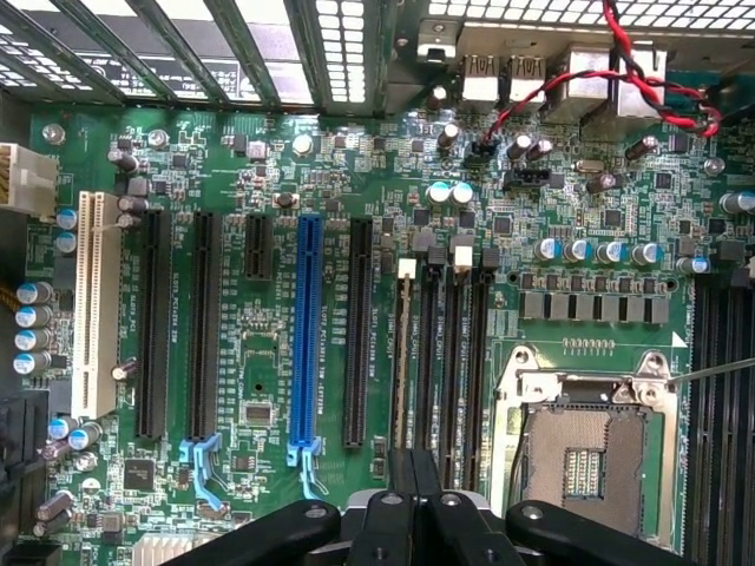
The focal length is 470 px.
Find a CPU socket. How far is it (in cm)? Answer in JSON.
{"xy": [583, 453], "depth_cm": 19.2}
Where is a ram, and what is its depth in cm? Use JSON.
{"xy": [404, 354], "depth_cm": 19.1}
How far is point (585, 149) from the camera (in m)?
0.19
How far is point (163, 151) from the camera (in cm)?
18.9
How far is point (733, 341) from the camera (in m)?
0.19
